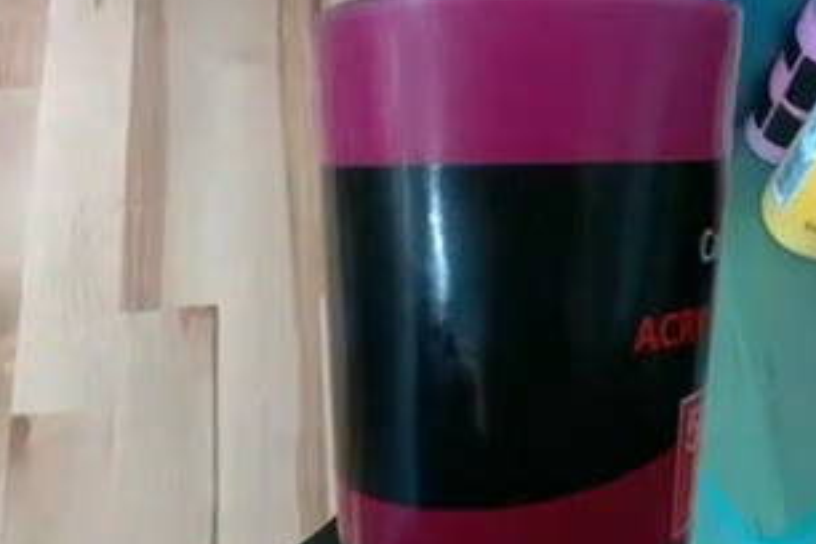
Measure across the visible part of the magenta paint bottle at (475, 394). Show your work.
Actual span ≈ 2.9 cm
Endpoints: (334, 394), (699, 394)
Span in the image = 699 - 334 = 365 px
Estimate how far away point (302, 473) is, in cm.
34.6
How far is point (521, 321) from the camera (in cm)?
6.1
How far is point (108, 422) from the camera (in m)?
0.356
